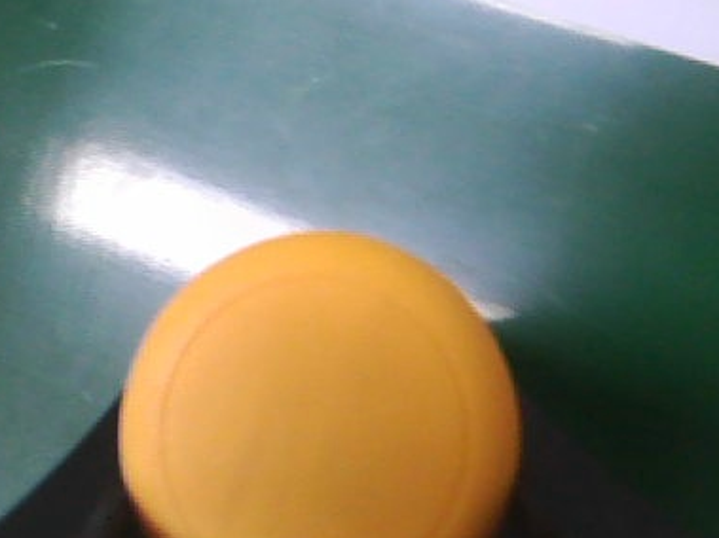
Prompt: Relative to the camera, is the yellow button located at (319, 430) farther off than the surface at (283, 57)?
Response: No

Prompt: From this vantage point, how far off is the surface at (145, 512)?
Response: 3.2 inches

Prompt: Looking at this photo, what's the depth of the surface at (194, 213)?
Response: 7.7 inches

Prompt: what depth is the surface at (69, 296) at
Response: 7.8 inches

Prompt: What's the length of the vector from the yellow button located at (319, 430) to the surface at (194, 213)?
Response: 4.9 inches

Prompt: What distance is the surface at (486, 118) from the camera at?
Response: 7.5 inches

